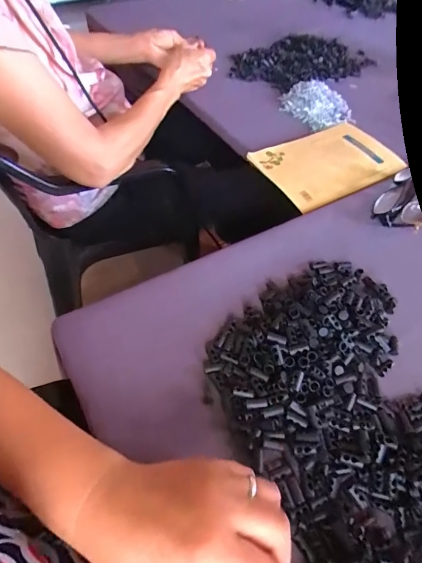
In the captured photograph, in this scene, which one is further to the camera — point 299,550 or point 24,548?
point 299,550

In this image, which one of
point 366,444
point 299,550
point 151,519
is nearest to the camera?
point 151,519

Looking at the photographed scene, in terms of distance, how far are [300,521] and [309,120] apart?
0.622 m

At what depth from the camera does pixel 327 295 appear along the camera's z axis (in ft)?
1.261

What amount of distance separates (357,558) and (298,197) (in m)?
0.407

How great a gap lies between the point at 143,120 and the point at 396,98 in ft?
1.978

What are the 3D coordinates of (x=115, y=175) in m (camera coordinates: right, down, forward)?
(-0.142, -0.158, 0.561)

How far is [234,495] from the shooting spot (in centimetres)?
23.5

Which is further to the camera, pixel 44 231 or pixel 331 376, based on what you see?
pixel 44 231

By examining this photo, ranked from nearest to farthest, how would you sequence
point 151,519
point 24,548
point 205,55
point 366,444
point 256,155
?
point 151,519 < point 24,548 < point 366,444 < point 256,155 < point 205,55

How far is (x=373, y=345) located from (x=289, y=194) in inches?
9.44

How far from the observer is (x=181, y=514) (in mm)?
216

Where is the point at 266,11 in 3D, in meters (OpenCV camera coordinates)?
(0.194, -0.943, 1.312)

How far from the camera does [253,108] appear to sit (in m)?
0.707

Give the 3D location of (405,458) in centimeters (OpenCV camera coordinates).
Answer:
(15.3, 13.9, 29.6)

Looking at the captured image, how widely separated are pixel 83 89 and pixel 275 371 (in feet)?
1.750

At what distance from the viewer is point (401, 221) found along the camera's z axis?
48.7 centimetres

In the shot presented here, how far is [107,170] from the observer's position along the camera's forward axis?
0.532 m

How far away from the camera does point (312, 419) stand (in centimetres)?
31.2

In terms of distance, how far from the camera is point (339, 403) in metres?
0.329

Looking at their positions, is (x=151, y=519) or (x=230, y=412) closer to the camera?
(x=151, y=519)

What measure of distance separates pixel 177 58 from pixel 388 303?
54.8 centimetres

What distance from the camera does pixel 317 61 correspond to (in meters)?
0.790
